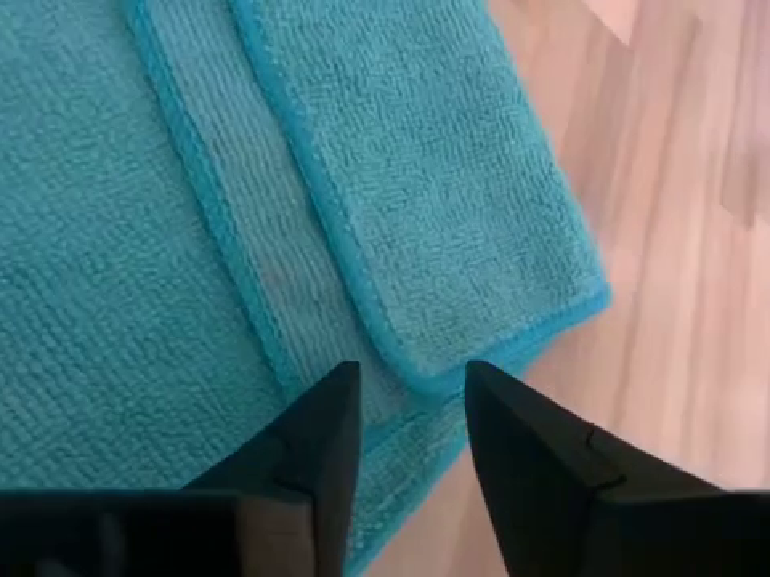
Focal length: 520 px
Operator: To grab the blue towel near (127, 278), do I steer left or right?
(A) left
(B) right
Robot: A
